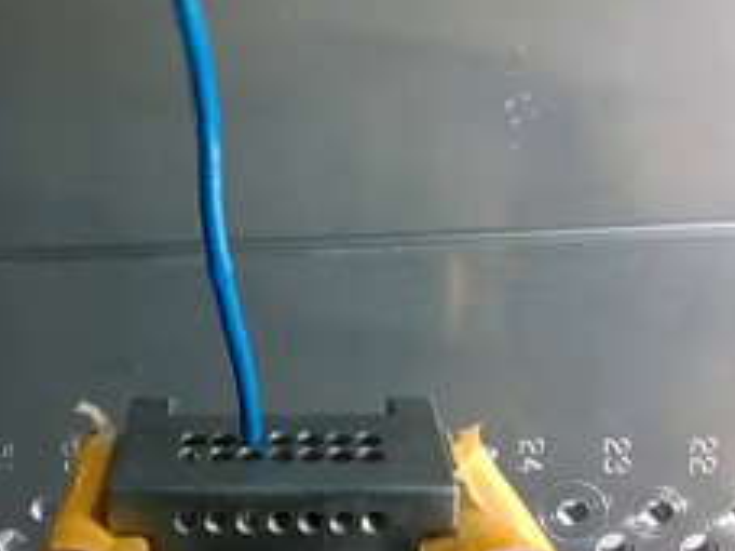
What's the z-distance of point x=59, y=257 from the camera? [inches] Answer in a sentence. It's roughly 9.6 inches from the lens.
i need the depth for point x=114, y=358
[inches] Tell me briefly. Close to 9.8 inches.
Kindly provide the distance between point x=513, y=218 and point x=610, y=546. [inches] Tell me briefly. Roughly 3.4 inches.
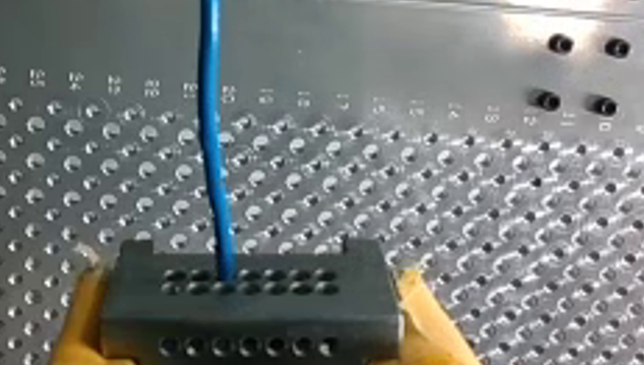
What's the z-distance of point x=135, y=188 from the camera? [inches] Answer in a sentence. It's roughly 17.6 inches from the lens.
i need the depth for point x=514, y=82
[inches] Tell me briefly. Close to 17.7 inches.
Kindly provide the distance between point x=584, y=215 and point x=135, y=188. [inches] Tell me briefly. Roughly 9.7 inches.
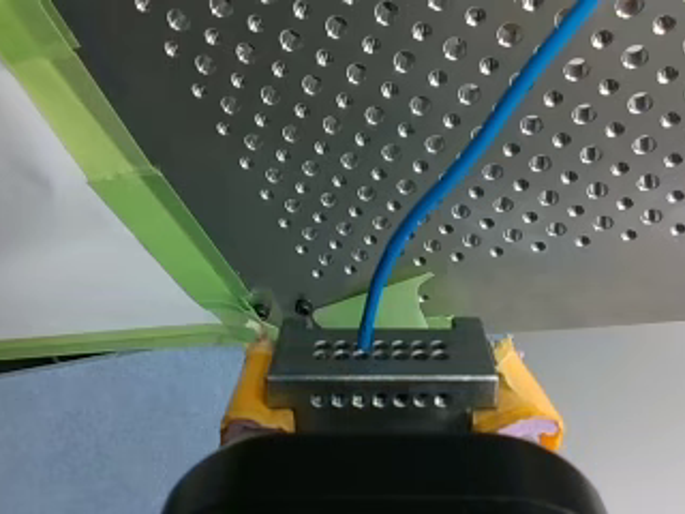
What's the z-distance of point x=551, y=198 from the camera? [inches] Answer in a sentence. It's roughly 11.3 inches from the lens.
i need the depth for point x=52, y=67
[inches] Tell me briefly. Close to 11.5 inches.
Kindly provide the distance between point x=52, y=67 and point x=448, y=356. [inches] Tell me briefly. Roughly 9.8 inches.
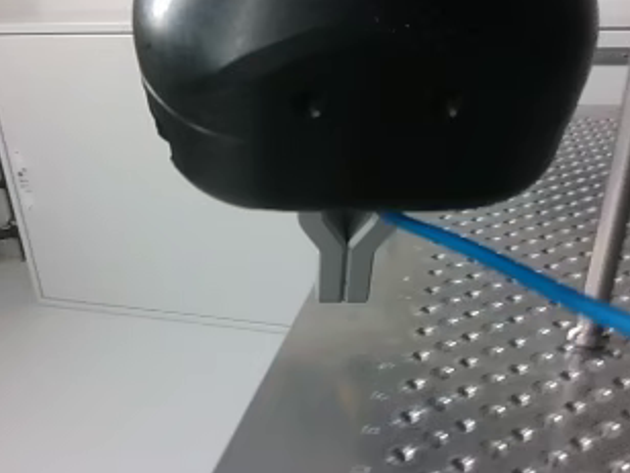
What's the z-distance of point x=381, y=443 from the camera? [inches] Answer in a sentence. It's roughly 8.8 inches from the lens.
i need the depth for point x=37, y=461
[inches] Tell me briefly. Close to 43.9 inches.
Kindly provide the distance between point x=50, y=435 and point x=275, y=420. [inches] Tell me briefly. Roughly 43.6 inches.
